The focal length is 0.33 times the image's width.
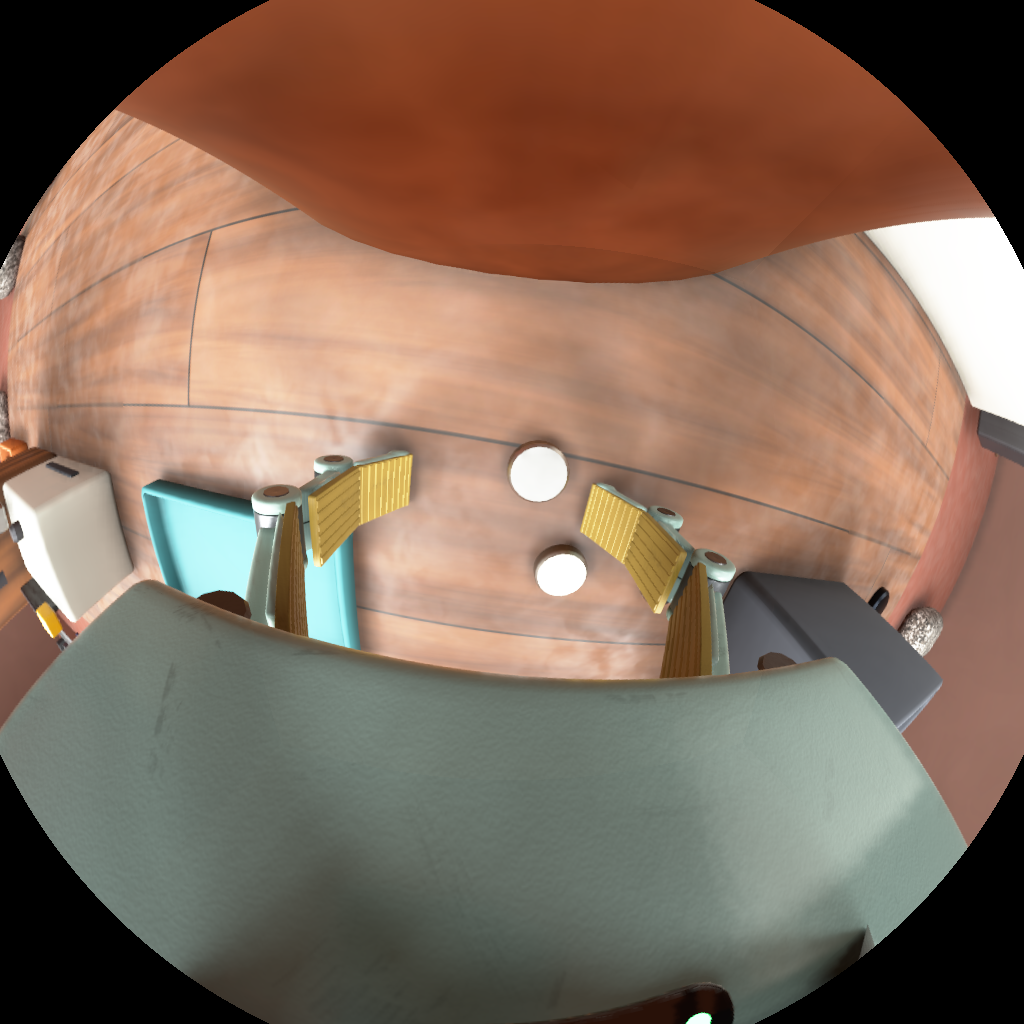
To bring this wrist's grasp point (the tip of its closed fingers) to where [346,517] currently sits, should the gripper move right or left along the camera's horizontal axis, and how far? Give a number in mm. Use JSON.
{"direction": "left", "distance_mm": 70}

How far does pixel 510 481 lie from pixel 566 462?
0.033m

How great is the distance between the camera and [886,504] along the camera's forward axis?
0.217 m

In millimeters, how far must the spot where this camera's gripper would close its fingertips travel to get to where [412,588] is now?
95

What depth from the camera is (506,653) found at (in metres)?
0.257

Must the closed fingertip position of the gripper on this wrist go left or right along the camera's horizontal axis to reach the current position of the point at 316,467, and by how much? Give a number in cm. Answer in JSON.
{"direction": "left", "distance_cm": 8.8}

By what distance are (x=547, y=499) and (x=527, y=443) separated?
34 millimetres

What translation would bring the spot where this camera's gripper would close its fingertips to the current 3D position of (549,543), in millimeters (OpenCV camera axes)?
(32, 31, 19)

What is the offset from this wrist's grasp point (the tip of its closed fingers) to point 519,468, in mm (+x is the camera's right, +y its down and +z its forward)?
(11, -14, -11)

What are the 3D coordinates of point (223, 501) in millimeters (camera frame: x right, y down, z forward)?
(-209, -8, 185)

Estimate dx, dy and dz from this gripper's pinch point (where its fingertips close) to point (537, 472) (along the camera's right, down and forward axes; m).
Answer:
(0.022, -0.012, -0.010)

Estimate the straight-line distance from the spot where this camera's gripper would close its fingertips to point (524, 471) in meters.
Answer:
0.021

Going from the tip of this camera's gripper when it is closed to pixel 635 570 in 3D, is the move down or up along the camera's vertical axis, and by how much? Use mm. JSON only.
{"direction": "down", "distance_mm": 40}

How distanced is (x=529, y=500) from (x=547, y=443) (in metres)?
0.034

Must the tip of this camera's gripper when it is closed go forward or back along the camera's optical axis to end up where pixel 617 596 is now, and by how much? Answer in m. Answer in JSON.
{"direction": "forward", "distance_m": 0.038}

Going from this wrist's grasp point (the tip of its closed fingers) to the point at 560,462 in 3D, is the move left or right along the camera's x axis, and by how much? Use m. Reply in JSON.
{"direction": "right", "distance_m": 0.034}

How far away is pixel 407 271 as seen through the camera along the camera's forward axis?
0.151 meters

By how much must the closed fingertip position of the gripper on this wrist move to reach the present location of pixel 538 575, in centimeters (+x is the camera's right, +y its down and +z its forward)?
(2.4, 5.1, 1.7)

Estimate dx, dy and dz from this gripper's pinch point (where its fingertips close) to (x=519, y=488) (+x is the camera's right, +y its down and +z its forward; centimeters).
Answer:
(1.2, -0.3, -0.7)

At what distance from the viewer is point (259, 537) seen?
9.6 cm
